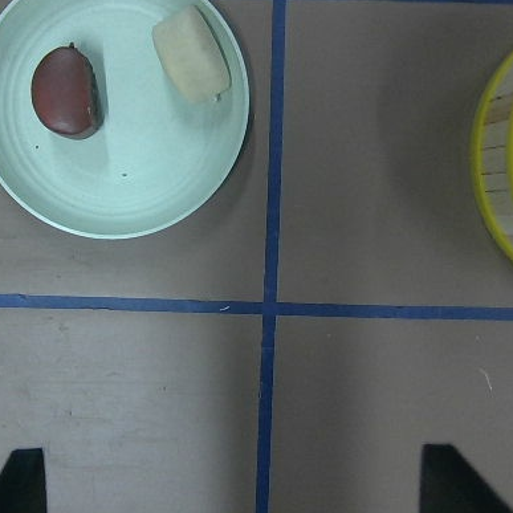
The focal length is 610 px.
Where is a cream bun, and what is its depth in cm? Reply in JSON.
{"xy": [192, 53], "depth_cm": 42.6}
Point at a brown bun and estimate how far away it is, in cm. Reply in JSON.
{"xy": [66, 92], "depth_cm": 42.5}
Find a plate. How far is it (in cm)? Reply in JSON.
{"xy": [137, 207], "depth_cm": 46.6}
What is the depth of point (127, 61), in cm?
46.3
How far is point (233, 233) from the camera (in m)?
0.47
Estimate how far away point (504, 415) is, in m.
0.48
